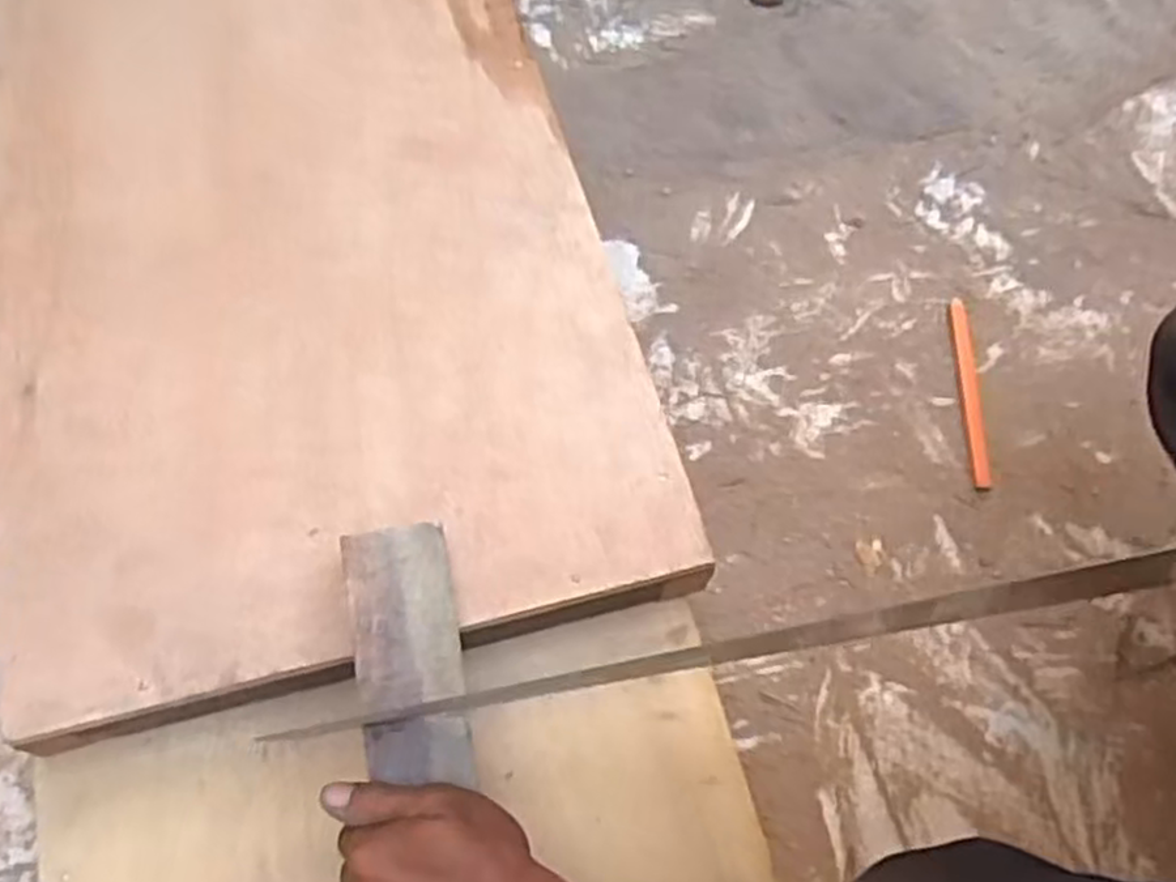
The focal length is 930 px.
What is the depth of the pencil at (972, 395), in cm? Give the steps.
Edges: (957, 298), (983, 492)
Physical size across the view ≈ 14.5 cm
Size in pixels = √((983 − 957)² + (492 − 298)²) = 196 px
Depth = focal length × physical size ÷ size in pixels = 930 × 14.5 ÷ 196 = 68.8 cm
